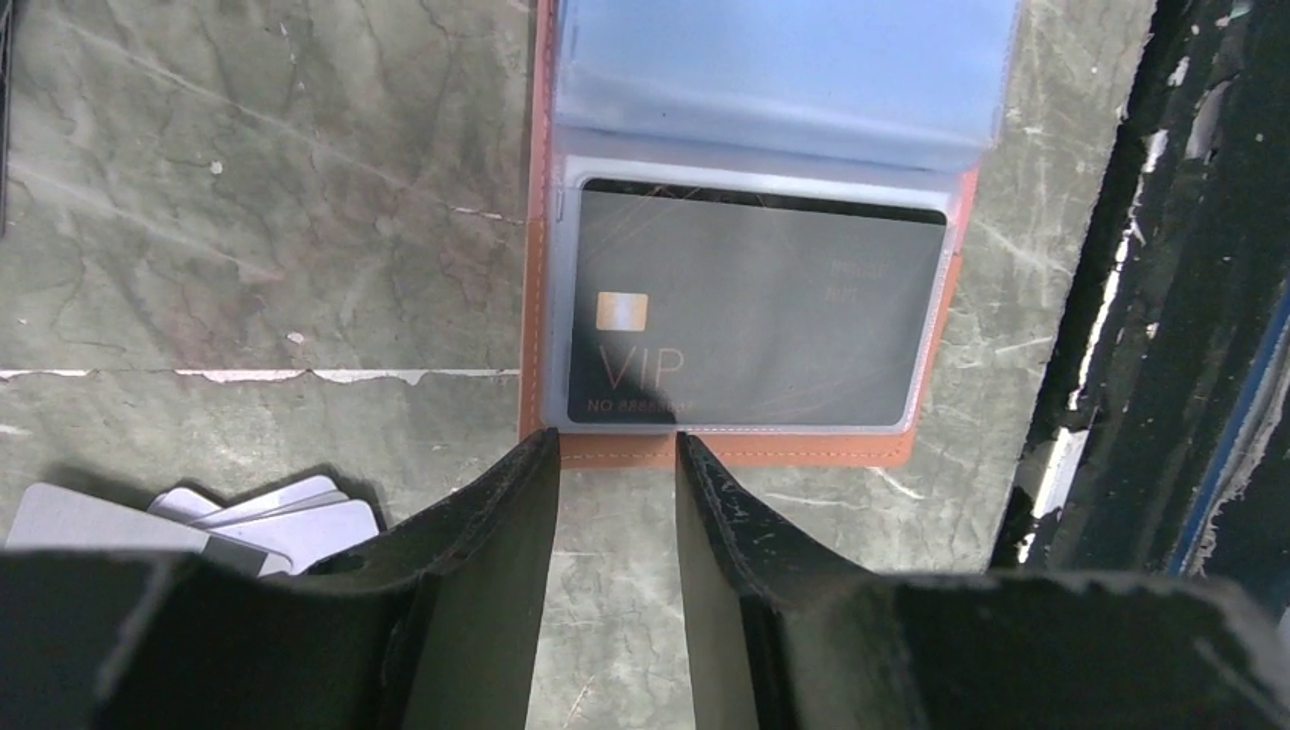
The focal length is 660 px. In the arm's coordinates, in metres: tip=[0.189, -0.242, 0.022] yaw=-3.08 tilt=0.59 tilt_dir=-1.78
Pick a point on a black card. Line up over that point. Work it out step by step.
Black card: at (755, 295)
Spot straight below the gripper: (612, 434)
Error right in the picture: about 0.033 m
Error up in the picture: about 0.033 m
Picture right, in the arm's axes = (cos(yaw), sin(yaw)) = (cos(-3.08), sin(-3.08)) = (-0.998, -0.062)
Picture up, in the arm's axes = (-sin(yaw), cos(yaw)) = (0.062, -0.998)
Move = error right * picture right + error up * picture up = 0.033 * (-0.998, -0.062) + 0.033 * (0.062, -0.998) = (-0.031, -0.035) m
New position = tip + move = (0.189, -0.242) + (-0.031, -0.035) = (0.158, -0.277) m
Distance to move = sqrt((-0.031)^2 + (-0.035)^2) = 0.047 m
Lined up before moving (within 0.02 m)? 0.047 >= 0.02, so no
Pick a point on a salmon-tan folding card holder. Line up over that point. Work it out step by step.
Salmon-tan folding card holder: at (755, 160)
Spot straight below the gripper: (612, 434)
Error right in the picture: about 0.032 m
Error up in the picture: about 0.062 m
Picture right, in the arm's axes = (cos(yaw), sin(yaw)) = (cos(-3.08), sin(-3.08)) = (-0.998, -0.062)
Picture up, in the arm's axes = (-sin(yaw), cos(yaw)) = (0.062, -0.998)
Move = error right * picture right + error up * picture up = 0.032 * (-0.998, -0.062) + 0.062 * (0.062, -0.998) = (-0.028, -0.064) m
New position = tip + move = (0.189, -0.242) + (-0.028, -0.064) = (0.161, -0.306) m
Distance to move = sqrt((-0.028)^2 + (-0.064)^2) = 0.070 m
Lined up before moving (within 0.02 m)? 0.070 >= 0.02, so no
